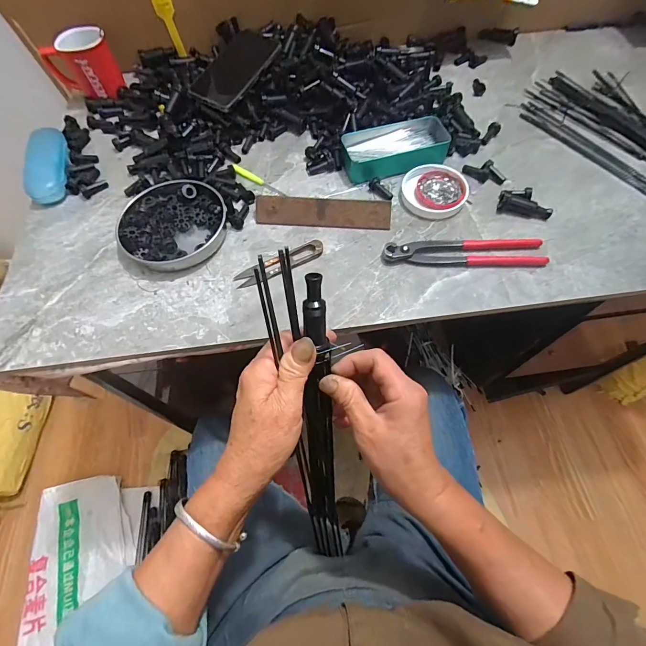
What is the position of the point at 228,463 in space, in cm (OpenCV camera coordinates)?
(-6.9, 10.3, 25.8)

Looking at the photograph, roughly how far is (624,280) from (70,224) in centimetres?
74.3

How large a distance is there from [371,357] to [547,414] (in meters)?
1.149

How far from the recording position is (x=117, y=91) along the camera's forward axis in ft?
2.081

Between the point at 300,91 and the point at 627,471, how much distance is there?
1.396 metres

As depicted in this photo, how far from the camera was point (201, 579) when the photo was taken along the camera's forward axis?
0.244 meters

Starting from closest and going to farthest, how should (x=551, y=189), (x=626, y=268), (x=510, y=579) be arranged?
(x=510, y=579)
(x=626, y=268)
(x=551, y=189)

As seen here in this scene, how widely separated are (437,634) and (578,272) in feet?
1.372

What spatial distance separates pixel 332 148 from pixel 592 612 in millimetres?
587

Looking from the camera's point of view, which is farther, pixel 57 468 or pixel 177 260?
pixel 57 468

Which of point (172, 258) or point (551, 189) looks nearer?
point (172, 258)

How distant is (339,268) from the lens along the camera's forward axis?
450 mm

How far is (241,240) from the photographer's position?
18.85 inches

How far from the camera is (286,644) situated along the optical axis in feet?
0.735

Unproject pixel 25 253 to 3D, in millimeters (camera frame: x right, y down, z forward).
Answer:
(-407, -94, 481)

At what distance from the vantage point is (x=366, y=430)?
26.9 centimetres

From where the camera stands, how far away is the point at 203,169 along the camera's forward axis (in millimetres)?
541

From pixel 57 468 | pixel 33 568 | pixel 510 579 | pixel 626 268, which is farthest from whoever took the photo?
pixel 57 468

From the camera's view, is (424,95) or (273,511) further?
(424,95)

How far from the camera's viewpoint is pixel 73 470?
43.61 inches

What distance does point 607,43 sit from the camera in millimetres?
698

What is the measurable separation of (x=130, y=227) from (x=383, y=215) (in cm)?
33.8

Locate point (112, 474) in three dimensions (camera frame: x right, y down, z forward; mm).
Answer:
(-654, 471, 1092)
